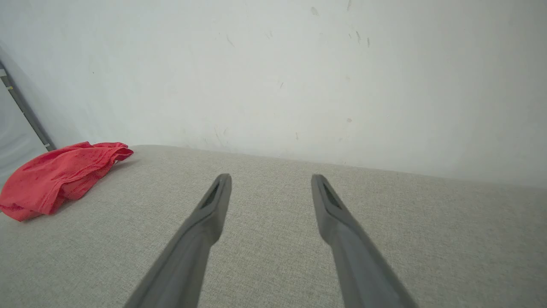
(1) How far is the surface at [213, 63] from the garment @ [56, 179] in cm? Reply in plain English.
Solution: The Euclidean distance from the surface at [213, 63] to the garment @ [56, 179] measures 38.1 cm.
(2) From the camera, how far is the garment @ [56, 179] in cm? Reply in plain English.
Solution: In this image, the depth of the garment @ [56, 179] is roughly 35.1 cm.
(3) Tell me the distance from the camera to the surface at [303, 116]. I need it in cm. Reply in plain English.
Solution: By my estimate, the surface at [303, 116] is 47.1 cm from the camera.
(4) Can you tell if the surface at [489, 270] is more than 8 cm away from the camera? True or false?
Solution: true
